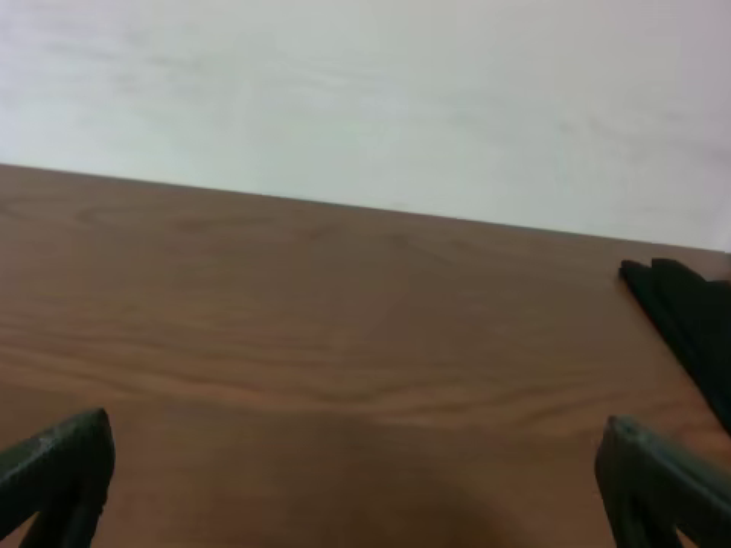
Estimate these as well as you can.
the plain white wall at (x=328, y=92)/the spot at pixel (x=119, y=410) closer to camera = the spot at pixel (x=119, y=410)
distance camera to the spot at pixel (x=402, y=423) = 0.321 m
camera range to the spot at pixel (x=623, y=358) = 0.418 m
3D distance between the spot at pixel (x=623, y=358) and the plain white wall at (x=328, y=92) = 0.400 m
the spot at pixel (x=107, y=259) z distance from camera = 0.436 m
distance from camera to the spot at pixel (x=261, y=215) = 0.553 m
depth reading for the spot at pixel (x=664, y=75) = 0.544 m
